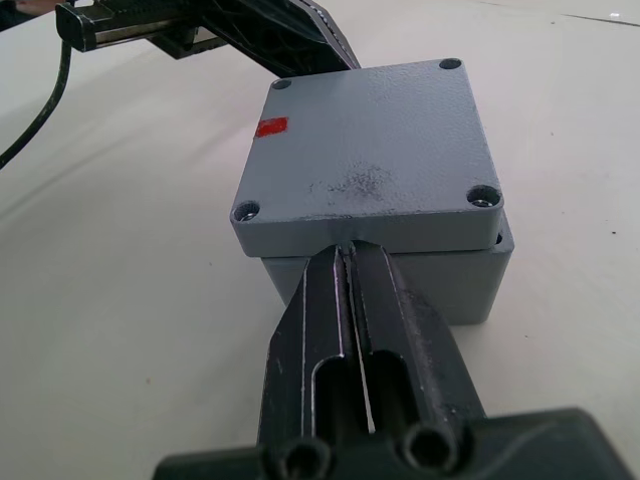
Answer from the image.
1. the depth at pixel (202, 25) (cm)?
14.3
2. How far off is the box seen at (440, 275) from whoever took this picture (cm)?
10.7
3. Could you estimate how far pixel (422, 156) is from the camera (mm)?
103
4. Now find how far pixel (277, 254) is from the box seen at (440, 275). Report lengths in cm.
4.5
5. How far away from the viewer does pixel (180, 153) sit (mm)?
211
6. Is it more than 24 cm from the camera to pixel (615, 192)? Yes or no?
No.
